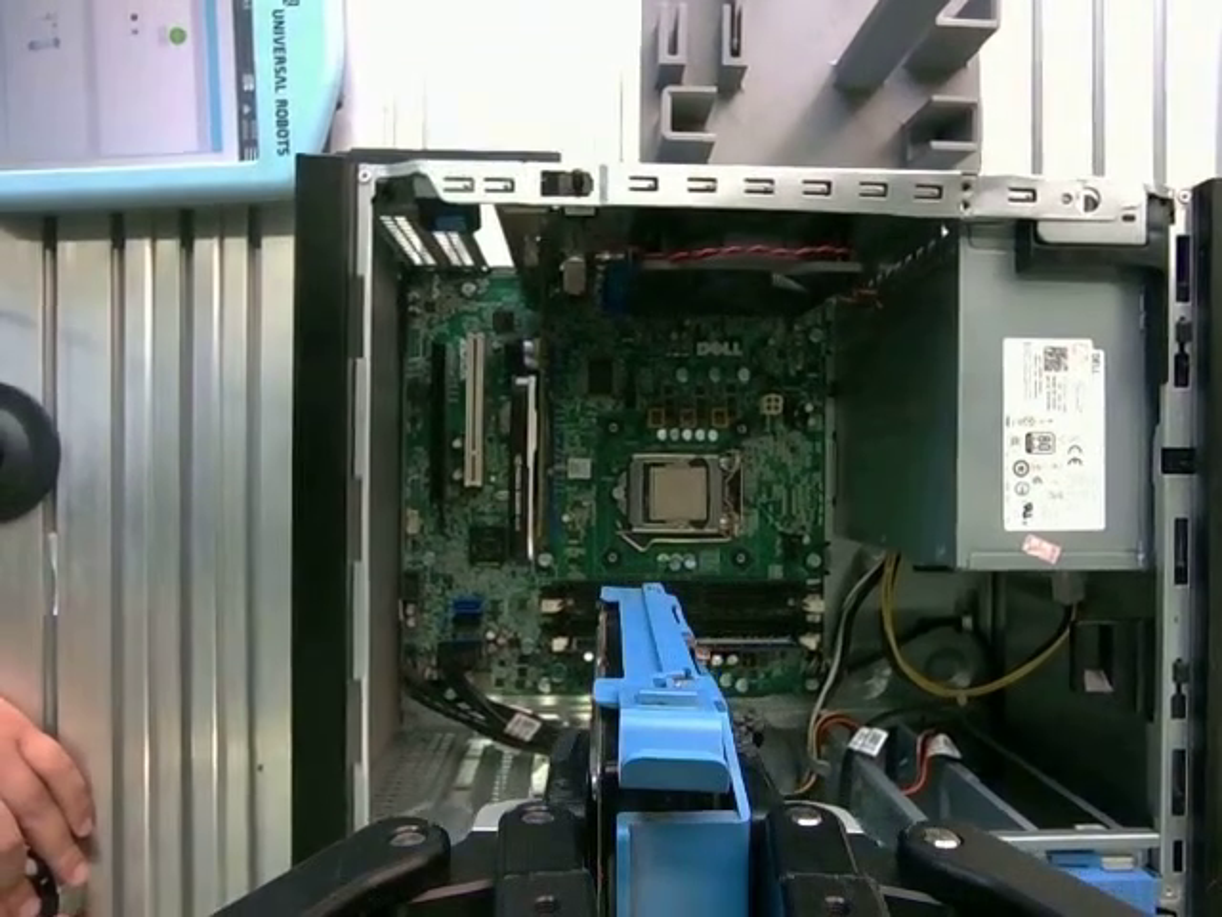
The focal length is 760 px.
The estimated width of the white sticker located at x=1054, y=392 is 0.042 metres.
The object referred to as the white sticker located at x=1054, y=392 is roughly 0.077 metres long.
